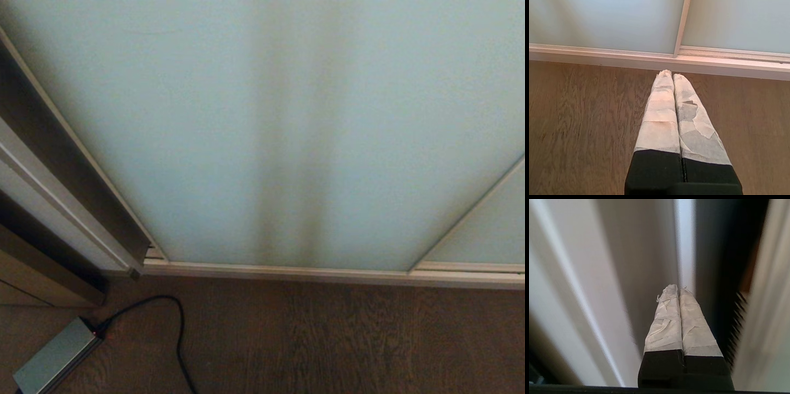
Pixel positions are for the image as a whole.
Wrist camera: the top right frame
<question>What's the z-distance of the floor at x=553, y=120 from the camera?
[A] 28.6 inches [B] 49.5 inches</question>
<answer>A</answer>
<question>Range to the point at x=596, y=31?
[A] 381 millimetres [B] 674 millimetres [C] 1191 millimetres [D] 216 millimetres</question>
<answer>B</answer>
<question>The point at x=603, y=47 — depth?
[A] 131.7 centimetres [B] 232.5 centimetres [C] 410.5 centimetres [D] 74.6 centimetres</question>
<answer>D</answer>
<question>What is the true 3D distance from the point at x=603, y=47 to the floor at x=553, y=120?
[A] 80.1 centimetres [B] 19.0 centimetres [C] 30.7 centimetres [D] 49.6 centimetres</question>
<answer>C</answer>
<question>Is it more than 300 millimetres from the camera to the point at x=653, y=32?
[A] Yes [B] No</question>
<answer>A</answer>
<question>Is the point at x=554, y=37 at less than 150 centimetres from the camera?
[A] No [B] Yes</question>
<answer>B</answer>
